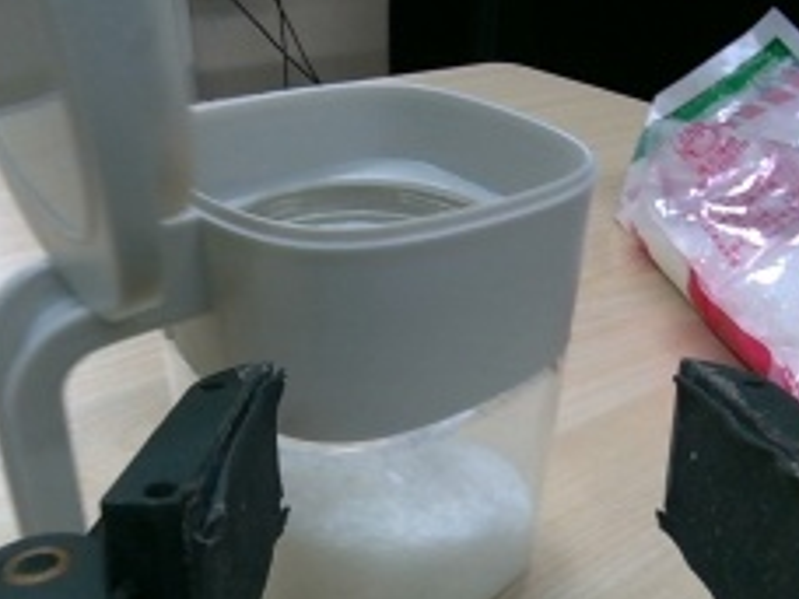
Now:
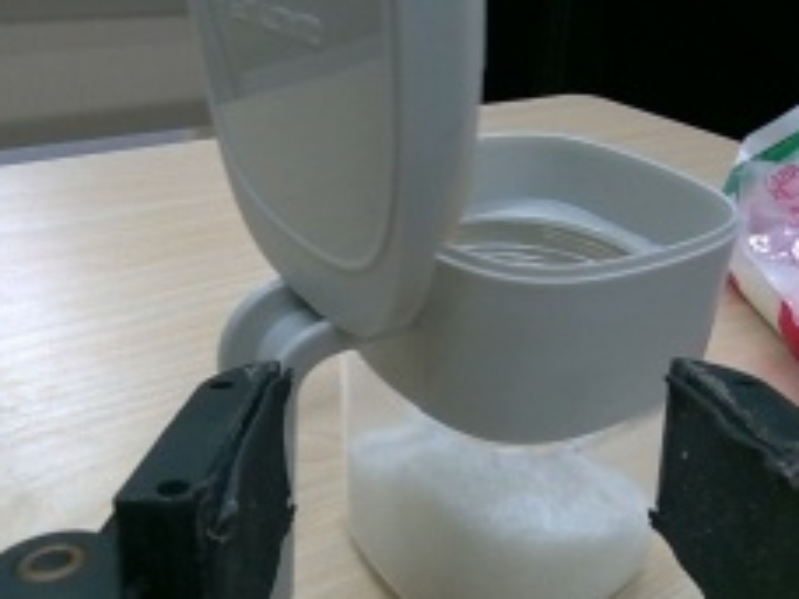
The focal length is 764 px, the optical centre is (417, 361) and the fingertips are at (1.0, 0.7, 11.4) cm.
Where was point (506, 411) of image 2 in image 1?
[333, 403]
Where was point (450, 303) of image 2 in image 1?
[240, 278]
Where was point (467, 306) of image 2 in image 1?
[261, 282]
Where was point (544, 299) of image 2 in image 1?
[352, 267]
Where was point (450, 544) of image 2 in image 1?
[287, 559]
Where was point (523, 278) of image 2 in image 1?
[319, 243]
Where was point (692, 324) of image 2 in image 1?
[548, 286]
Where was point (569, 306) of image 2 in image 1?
[387, 273]
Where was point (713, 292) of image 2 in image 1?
[574, 250]
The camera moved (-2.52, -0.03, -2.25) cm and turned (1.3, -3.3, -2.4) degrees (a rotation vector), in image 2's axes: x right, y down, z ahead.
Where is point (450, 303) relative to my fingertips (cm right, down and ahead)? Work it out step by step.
In image 1: (240, 278)
Lens distortion: small
With the camera's turn undone = (240, 278) rotated by (-1.3, 3.3, 2.4) degrees = (289, 290)
Shift in x = 289 − 450 = -161 px
Pixels from centre = 289 − 417 = -128 px
Depth = (focal length × move right − pixels from centre × move ahead) / shift = (764 × (-2.52) − (-128) × (-2.25)) / (-161) = (-1925.28 − 288) / (-161) = -2213.28 / (-161) = 13.7 cm
Right of the camera = (x − centre x) × depth / focal length = (450 − 417) × 13.7 / 764 = 0.6 cm
Down from the camera = (y − centre y) × depth / focal length = (303 − 361) × 13.7 / 764 = -1.0 cm
Offset = (right, down, depth) − fingertips = (0.6, -1.0, 13.7) − (1.0, 0.7, 11.4) = (-0.4, -1.7, 2.3) cm
Between the fingers? no
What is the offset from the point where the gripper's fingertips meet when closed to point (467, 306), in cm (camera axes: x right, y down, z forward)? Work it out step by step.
In image 1: (261, 282)
Lens distortion: small
With the camera's turn undone = (261, 282) rotated by (-1.3, 3.3, 2.4) degrees = (310, 295)
Shift in x = 310 − 467 = -157 px
Pixels from centre = 310 − 417 = -107 px
Depth = (focal length × move right − pixels from centre × move ahead) / shift = (764 × (-2.52) − (-107) × (-2.25)) / (-157) = (-1925.28 − 240.75) / (-157) = -2166.03 / (-157) = 13.8 cm
Right of the camera = (x − centre x) × depth / focal length = (467 − 417) × 13.8 / 764 = 0.9 cm
Down from the camera = (y − centre y) × depth / focal length = (306 − 361) × 13.8 / 764 = -1.0 cm
Offset = (right, down, depth) − fingertips = (0.9, -1.0, 13.8) − (1.0, 0.7, 11.4) = (-0.1, -1.7, 2.4) cm
Between the fingers? no
